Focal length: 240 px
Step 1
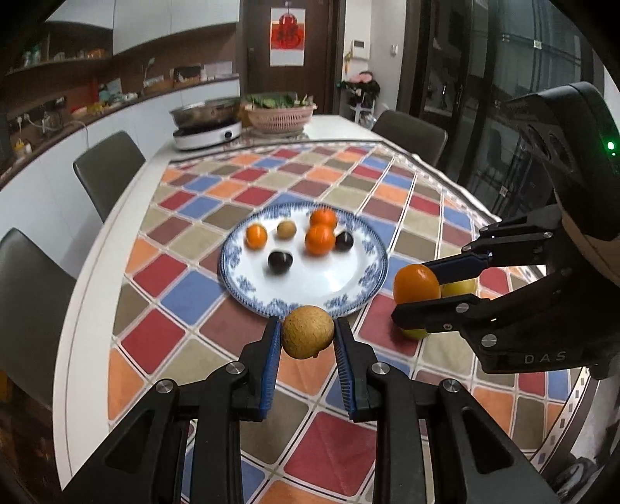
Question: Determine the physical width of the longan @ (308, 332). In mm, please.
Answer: 25 mm

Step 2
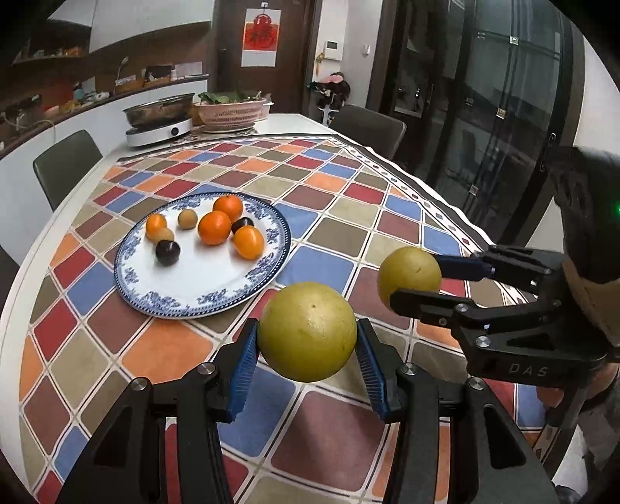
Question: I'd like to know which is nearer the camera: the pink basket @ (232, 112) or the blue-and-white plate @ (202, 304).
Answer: The blue-and-white plate

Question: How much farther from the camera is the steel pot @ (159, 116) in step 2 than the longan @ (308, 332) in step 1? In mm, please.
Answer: 418 mm

